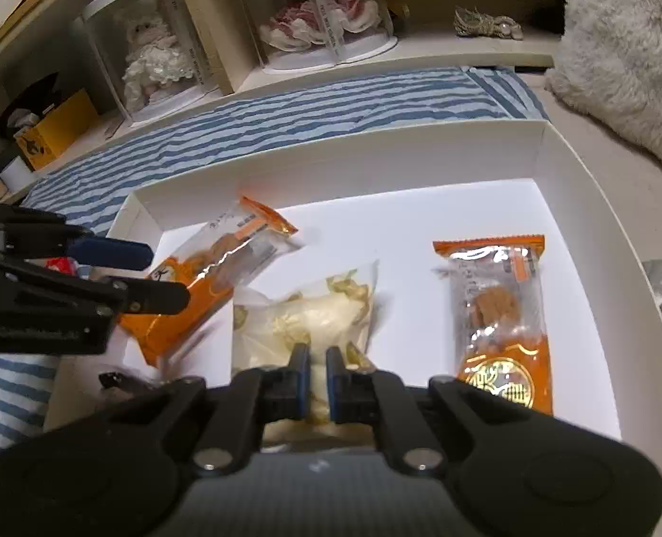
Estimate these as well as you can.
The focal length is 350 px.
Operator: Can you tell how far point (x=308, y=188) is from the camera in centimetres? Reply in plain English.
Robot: The distance from the camera to point (x=308, y=188) is 24.9 cm.
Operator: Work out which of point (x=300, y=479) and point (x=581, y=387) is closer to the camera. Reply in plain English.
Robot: Of point (x=300, y=479) and point (x=581, y=387), the camera is closer to point (x=300, y=479).
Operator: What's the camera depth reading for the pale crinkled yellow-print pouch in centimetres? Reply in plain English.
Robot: The camera sees the pale crinkled yellow-print pouch at a depth of 15.9 cm.
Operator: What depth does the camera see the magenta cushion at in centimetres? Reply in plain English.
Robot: I don't see the magenta cushion anywhere in the frame.
